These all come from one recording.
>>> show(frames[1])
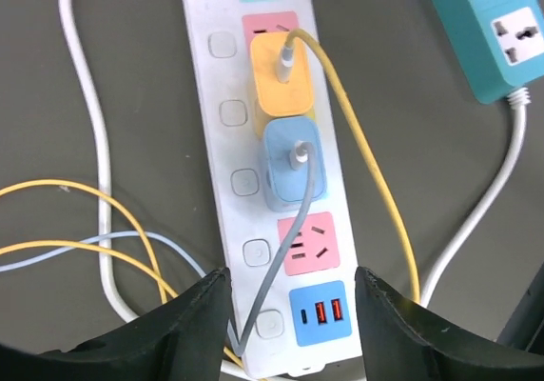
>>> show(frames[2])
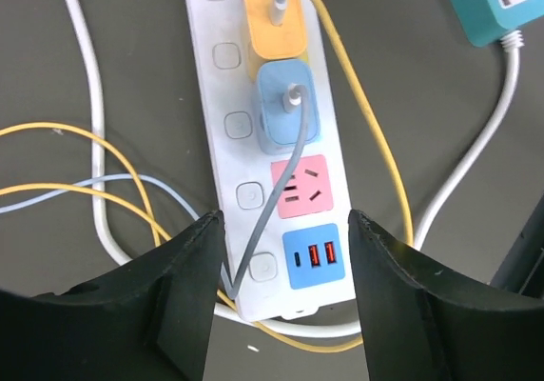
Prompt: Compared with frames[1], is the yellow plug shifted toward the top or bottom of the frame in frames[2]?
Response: top

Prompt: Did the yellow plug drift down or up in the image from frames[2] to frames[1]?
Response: down

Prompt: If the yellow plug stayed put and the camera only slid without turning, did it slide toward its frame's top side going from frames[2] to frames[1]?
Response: yes

